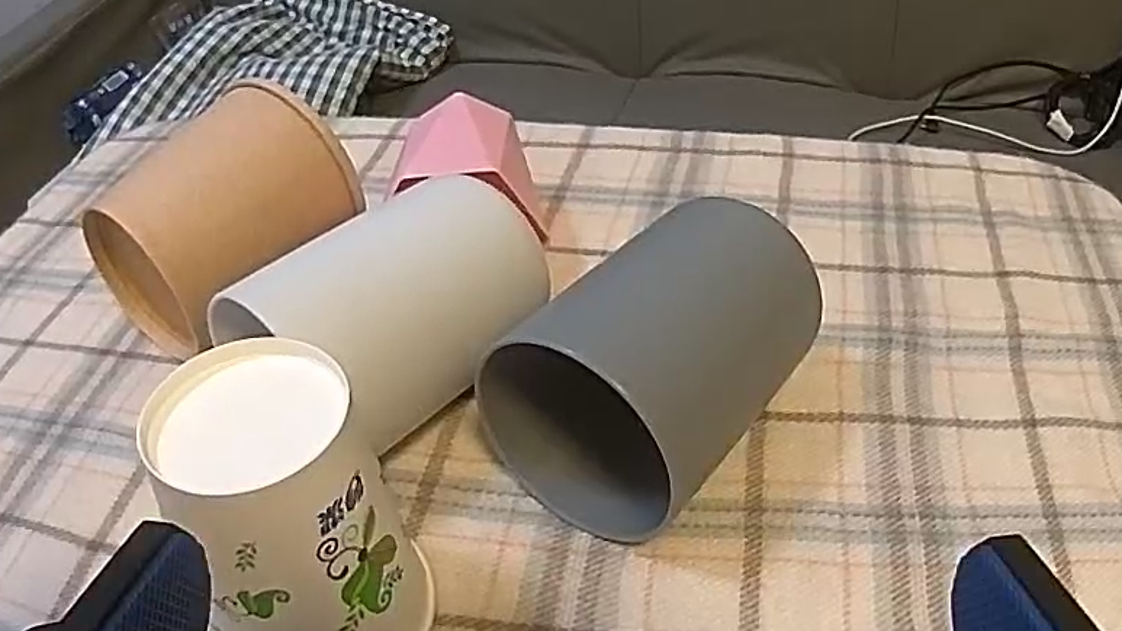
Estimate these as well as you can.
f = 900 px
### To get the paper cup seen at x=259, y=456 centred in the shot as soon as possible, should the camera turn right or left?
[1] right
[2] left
[2]

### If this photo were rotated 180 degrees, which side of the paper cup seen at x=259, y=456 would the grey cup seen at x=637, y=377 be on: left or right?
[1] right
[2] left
[2]

